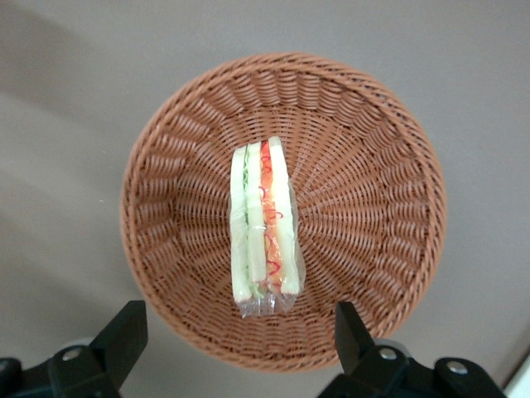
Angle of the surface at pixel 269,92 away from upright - 27°
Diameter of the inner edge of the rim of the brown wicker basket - 27.3 centimetres
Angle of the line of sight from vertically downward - 8°
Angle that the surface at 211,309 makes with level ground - 57°
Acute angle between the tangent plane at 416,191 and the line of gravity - 28°
